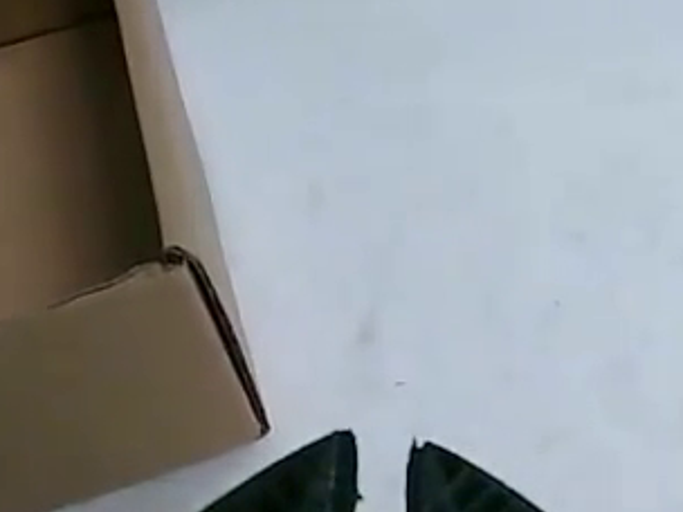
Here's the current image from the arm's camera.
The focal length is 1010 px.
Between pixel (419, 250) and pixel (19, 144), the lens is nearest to pixel (419, 250).
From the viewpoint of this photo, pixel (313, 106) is 290 millimeters away.
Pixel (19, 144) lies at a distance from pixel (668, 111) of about 174 millimeters.
